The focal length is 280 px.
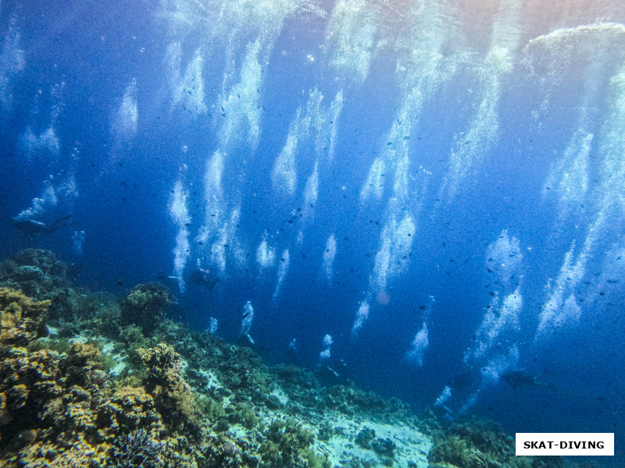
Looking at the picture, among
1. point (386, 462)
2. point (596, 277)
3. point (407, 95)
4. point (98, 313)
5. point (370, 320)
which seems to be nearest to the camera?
point (386, 462)

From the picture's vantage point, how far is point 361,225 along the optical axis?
231 feet

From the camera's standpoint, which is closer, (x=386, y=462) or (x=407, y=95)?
(x=386, y=462)

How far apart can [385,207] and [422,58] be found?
37974 millimetres

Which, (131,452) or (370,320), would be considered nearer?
(131,452)

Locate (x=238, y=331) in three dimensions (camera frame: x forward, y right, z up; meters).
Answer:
(22.80, -5.92, -7.80)

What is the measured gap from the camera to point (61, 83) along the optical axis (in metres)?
48.8

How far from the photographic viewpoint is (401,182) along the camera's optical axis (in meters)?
50.1

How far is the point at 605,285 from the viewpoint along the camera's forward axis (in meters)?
42.9

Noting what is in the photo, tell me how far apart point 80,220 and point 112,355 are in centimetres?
3370

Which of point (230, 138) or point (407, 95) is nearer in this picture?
point (407, 95)

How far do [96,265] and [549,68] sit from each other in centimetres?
3707

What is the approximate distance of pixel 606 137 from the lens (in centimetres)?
2072

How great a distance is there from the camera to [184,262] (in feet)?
117

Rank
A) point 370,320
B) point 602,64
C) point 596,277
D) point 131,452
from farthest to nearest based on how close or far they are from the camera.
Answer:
point 596,277 > point 370,320 > point 602,64 > point 131,452

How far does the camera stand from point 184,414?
4.29 metres

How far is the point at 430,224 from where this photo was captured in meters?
67.7

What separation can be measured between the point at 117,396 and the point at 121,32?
3687cm

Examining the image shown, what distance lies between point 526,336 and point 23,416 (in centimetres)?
6380

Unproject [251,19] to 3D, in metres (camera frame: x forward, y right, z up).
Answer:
(19.86, -4.28, 14.98)

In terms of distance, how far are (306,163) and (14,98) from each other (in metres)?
52.3

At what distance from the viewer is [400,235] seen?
7525 centimetres

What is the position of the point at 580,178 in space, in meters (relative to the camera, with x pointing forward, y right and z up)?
(27.42, 25.80, 5.39)
